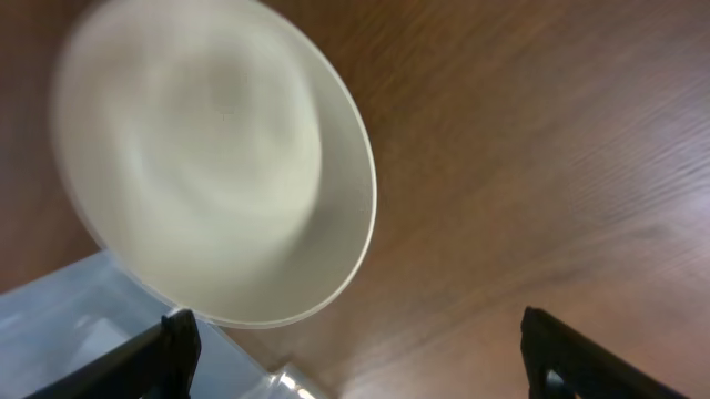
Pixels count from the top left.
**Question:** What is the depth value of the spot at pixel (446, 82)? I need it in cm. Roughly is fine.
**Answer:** 20 cm.

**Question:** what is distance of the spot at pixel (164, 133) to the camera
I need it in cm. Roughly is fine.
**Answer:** 25 cm.

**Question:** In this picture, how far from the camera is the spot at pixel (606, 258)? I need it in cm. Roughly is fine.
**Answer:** 21 cm.

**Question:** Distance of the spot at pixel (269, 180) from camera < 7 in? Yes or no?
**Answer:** No.

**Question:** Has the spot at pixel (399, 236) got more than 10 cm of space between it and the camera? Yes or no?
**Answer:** Yes.

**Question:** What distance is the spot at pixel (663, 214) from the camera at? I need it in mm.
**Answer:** 196 mm.

